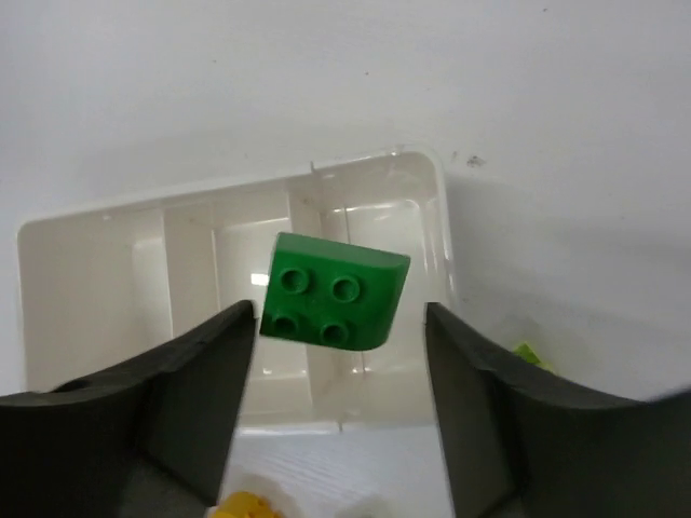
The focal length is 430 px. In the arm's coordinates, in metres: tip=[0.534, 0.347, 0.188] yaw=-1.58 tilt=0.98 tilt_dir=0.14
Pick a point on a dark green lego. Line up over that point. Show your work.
Dark green lego: at (332, 291)
Spot straight below the gripper: (338, 310)
Offset right in the picture ≈ 0.004 m
Offset up in the picture ≈ 0.007 m
Picture right, in the arm's axes = (cos(yaw), sin(yaw)) = (cos(-1.58), sin(-1.58)) = (-0.009, -1.000)
Picture up, in the arm's axes = (-sin(yaw), cos(yaw)) = (1.000, -0.009)
Move = offset right × picture right + offset up × picture up = 0.004 × (-0.009, -1.000) + 0.007 × (1.000, -0.009) = (0.007, -0.004) m
Target = tip + move = (0.534, 0.347) + (0.007, -0.004) = (0.541, 0.343) m
Length of the move = √(0.007² + (-0.004)²) = 0.008 m
Already lined up (within 0.02 m)? 0.008 < 0.02, so yes
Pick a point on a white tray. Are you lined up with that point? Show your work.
White tray: at (121, 275)
Spot straight below the gripper: (338, 310)
Offset right in the picture ≈ -0.218 m
Offset up in the picture ≈ 0.020 m
Picture right, in the arm's axes = (cos(yaw), sin(yaw)) = (cos(-1.58), sin(-1.58)) = (-0.009, -1.000)
Picture up, in the arm's axes = (-sin(yaw), cos(yaw)) = (1.000, -0.009)
Move = offset right × picture right + offset up × picture up = -0.218 × (-0.009, -1.000) + 0.020 × (1.000, -0.009) = (0.022, 0.218) m
Target = tip + move = (0.534, 0.347) + (0.022, 0.218) = (0.556, 0.565) m
Length of the move = √(0.022² + 0.218²) = 0.219 m
Lined up (within 0.02 m)? 0.219 ≥ 0.02, so no
